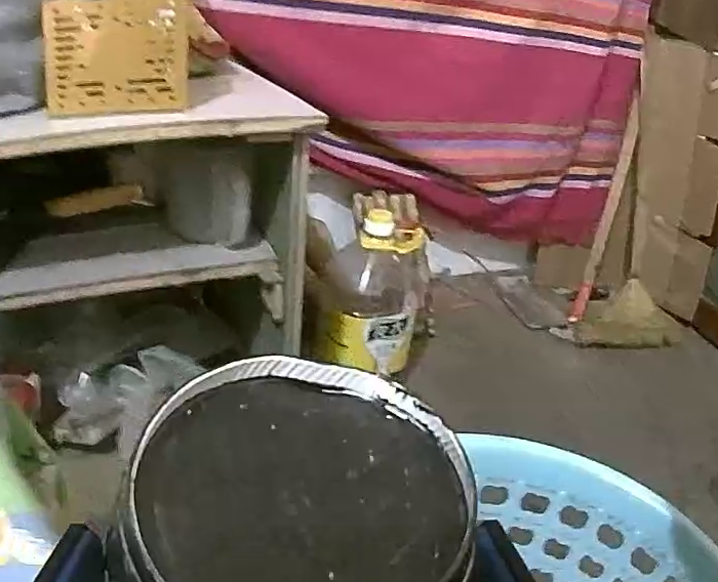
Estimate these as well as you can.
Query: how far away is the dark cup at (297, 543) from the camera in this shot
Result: 8.9 cm
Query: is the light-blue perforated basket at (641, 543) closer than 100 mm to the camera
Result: No
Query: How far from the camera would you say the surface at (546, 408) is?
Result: 118.2 cm
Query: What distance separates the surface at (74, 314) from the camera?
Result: 92.5 cm
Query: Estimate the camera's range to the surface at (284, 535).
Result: 9.0 cm
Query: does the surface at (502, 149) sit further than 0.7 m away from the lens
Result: Yes
